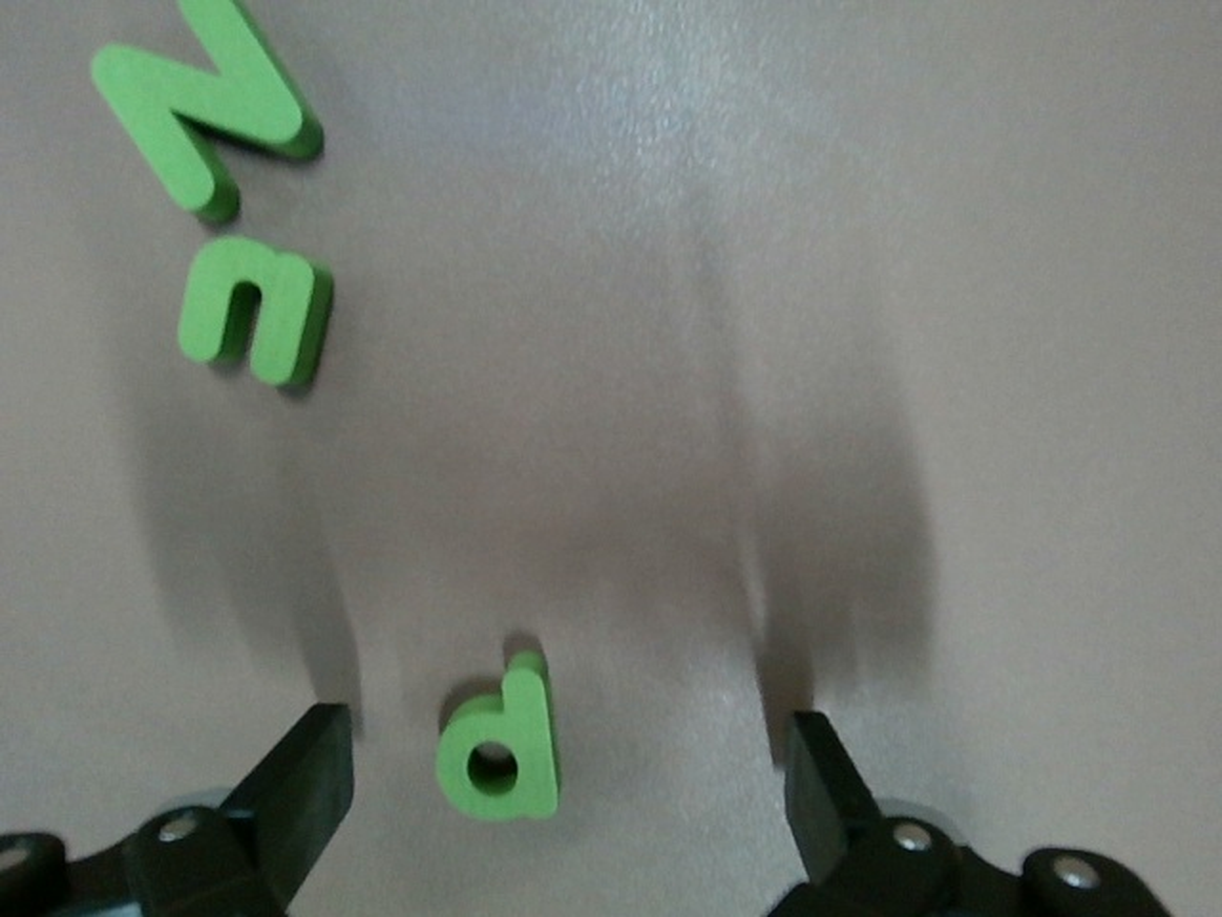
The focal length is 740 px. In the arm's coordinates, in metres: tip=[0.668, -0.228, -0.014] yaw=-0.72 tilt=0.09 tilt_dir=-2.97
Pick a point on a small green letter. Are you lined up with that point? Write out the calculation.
Small green letter: at (485, 788)
Where the gripper would land: (570, 746)
Error right in the picture ≈ -0.015 m
Error up in the picture ≈ -0.001 m
Picture right, in the arm's axes = (cos(yaw), sin(yaw)) = (cos(-0.72), sin(-0.72)) = (0.752, -0.659)
Picture up, in the arm's axes = (-sin(yaw), cos(yaw)) = (0.659, 0.752)
Move = error right * picture right + error up * picture up = -0.015 * (0.752, -0.659) + (-0.001) * (0.659, 0.752) = (-0.012, 0.009) m
Target = tip + move = (0.668, -0.228) + (-0.012, 0.009) = (0.656, -0.219) m
Length of the move = sqrt((-0.012)^2 + 0.009^2) = 0.015 m
Lined up (within 0.02 m)? 0.015 < 0.02, so yes
